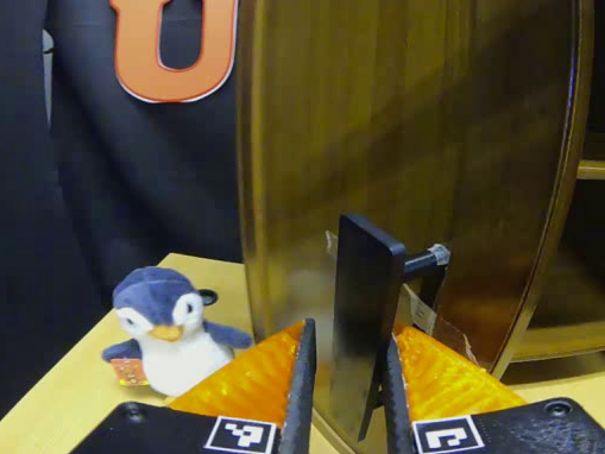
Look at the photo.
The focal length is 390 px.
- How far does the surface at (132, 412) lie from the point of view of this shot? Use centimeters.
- It's roughly 7.6 centimeters from the lens.
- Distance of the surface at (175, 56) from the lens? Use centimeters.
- Depth: 55.9 centimeters.
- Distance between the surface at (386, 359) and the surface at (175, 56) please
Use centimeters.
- Around 62.6 centimeters.
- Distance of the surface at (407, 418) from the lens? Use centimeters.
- It's about 8.0 centimeters away.
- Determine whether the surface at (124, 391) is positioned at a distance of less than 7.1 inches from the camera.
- No.
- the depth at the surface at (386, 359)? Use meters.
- Maybe 0.114 meters.
